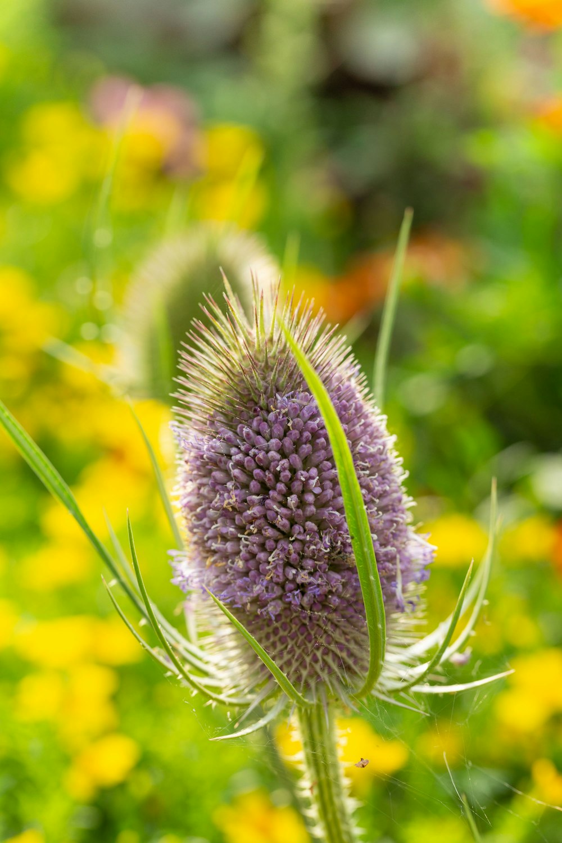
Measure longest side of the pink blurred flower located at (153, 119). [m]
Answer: 0.062 m
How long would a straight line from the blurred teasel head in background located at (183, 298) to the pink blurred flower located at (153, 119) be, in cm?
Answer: 33.0 cm
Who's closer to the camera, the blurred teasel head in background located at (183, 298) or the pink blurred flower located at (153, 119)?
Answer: the blurred teasel head in background
